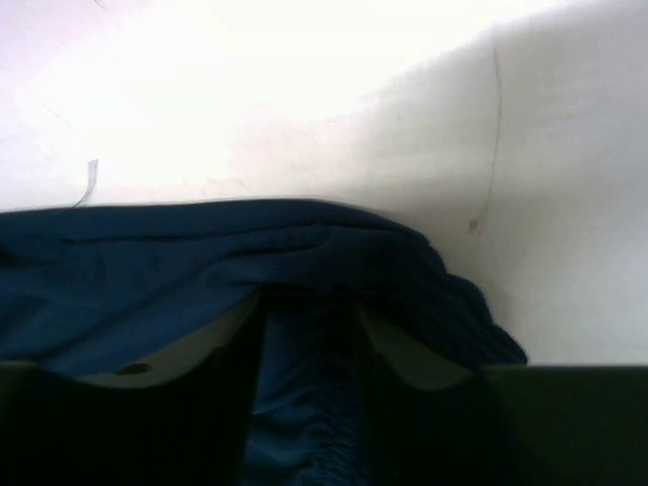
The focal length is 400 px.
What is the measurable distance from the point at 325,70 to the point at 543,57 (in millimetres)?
58

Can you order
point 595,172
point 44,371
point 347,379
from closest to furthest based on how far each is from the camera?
point 44,371, point 595,172, point 347,379

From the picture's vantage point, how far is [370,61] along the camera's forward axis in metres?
0.11

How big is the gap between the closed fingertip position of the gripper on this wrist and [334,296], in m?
0.01

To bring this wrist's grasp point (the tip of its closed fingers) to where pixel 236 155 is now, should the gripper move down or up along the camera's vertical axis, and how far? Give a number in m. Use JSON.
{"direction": "up", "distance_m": 0.050}

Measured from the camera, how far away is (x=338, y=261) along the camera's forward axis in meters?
0.13

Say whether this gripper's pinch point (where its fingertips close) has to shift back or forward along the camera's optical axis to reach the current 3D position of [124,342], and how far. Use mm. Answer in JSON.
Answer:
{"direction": "forward", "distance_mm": 22}

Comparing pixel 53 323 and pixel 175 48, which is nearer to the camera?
pixel 175 48

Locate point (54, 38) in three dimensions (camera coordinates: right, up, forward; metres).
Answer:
(-0.100, 0.078, 0.145)

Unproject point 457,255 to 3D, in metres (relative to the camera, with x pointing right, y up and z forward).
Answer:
(0.043, -0.002, 0.128)

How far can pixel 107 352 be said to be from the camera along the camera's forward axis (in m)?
0.17

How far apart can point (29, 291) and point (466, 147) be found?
0.618 feet

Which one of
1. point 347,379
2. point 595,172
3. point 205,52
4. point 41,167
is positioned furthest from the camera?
point 41,167

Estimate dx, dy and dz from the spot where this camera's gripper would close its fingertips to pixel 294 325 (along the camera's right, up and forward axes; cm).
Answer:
(-0.5, -1.2, -0.3)

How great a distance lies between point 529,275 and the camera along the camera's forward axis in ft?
0.40

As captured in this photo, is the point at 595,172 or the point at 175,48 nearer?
the point at 595,172

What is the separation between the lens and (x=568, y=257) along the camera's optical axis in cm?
11.6

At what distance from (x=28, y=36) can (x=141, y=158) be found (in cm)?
6.0

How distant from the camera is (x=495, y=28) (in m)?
0.10

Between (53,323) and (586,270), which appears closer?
(586,270)

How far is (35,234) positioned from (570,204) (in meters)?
0.20

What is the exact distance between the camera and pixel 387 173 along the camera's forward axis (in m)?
0.12

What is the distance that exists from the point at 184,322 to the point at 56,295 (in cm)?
6.2

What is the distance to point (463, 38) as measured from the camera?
0.10 metres

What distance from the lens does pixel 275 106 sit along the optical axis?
12.7 centimetres

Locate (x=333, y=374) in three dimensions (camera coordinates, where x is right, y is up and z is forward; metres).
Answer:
(0.004, -0.048, 0.152)
